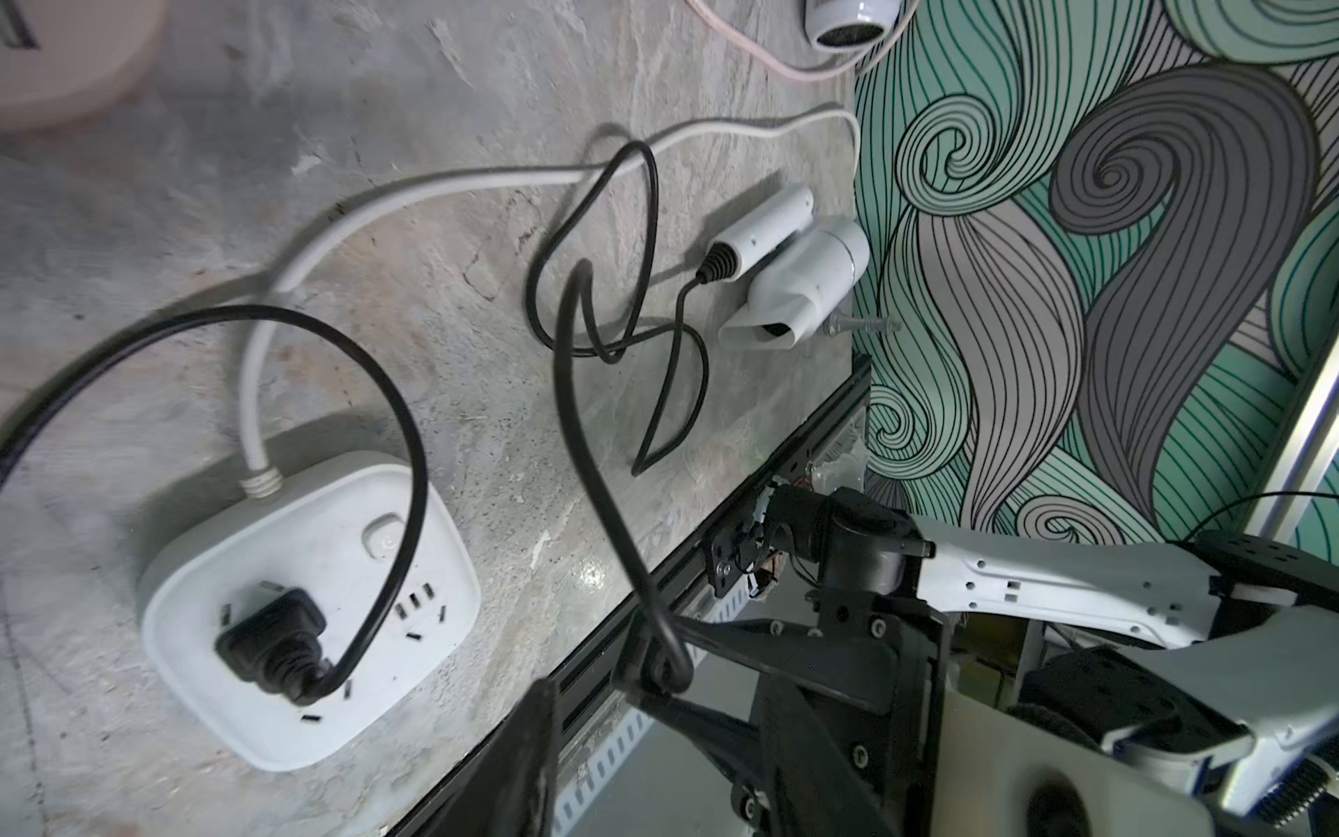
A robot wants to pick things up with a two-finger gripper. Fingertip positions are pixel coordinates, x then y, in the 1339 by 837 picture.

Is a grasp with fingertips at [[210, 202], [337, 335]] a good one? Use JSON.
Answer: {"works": false, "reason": "blocked"}

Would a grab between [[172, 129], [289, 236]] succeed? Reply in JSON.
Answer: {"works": false, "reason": "misses"}

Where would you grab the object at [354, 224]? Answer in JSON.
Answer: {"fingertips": [[302, 195], [362, 266]]}

